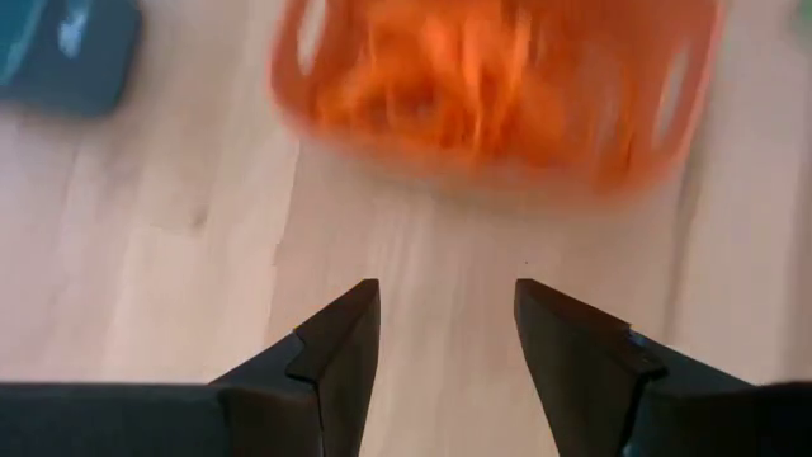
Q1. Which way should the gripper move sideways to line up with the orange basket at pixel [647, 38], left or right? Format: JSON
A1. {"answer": "right"}

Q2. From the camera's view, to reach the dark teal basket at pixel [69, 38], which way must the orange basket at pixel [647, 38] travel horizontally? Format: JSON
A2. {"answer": "left"}

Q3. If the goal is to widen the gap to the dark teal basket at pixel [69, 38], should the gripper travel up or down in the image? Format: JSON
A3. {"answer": "down"}

